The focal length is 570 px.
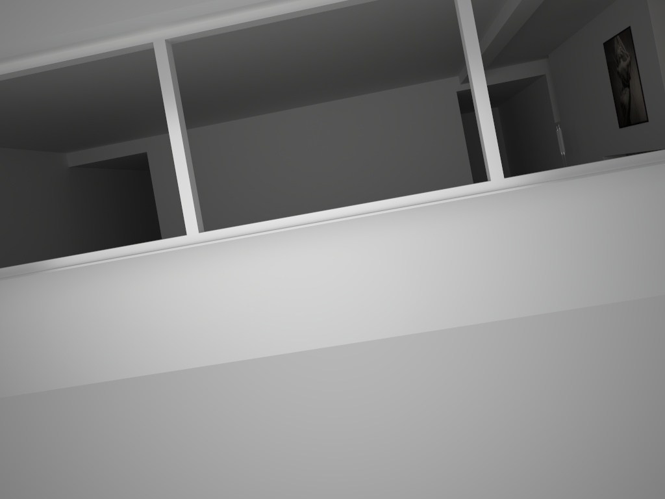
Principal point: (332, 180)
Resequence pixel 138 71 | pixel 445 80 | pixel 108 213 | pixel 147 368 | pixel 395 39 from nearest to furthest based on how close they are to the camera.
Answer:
pixel 147 368 < pixel 138 71 < pixel 395 39 < pixel 445 80 < pixel 108 213

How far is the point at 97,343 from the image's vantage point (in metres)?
4.08

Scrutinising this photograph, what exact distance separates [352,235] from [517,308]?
3.92 feet

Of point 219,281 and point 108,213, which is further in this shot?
point 108,213

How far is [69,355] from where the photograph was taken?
161 inches

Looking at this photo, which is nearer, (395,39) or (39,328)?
(39,328)

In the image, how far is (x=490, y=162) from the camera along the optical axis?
350 cm

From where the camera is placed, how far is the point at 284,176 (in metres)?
9.38

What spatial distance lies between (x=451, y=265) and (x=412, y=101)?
5682 millimetres

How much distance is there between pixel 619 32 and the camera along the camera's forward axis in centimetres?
613

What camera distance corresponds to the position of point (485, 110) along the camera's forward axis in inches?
138

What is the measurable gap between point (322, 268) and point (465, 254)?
0.97 metres

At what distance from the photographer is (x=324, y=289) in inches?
154

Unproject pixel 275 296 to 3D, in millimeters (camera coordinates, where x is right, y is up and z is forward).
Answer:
(-392, -799, 3948)

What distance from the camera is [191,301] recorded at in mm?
4005

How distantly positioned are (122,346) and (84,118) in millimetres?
4013

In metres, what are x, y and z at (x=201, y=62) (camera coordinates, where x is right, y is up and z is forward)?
(-1.27, 1.15, 5.55)

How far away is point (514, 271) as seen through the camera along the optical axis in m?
3.79

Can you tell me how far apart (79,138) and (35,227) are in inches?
58.5

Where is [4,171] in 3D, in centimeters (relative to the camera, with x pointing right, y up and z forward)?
(-464, 13, 808)

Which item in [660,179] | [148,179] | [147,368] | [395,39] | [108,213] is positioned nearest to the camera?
[660,179]

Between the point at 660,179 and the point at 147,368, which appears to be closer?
the point at 660,179

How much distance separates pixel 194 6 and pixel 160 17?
0.84 ft
